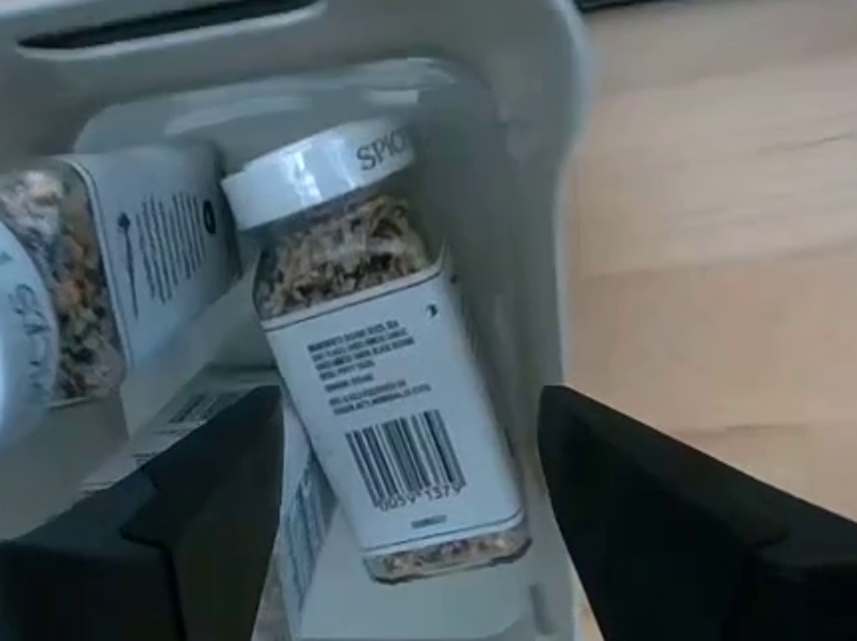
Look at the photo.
Let's figure out how wide the lid seen at (332, 164) is. (in millimeters) Reply in plain English. The lid seen at (332, 164) is roughly 13 millimetres across.
How long is the lid seen at (332, 164) in millimeters? Reply in plain English. Measured end to end, the lid seen at (332, 164) is approximately 41 millimetres.
Report the depth value at the white-lidded spice jar seen at (358, 308). (in millimeters) Reply in plain English. Along the camera's viewing axis, the white-lidded spice jar seen at (358, 308) is 135 millimetres out.
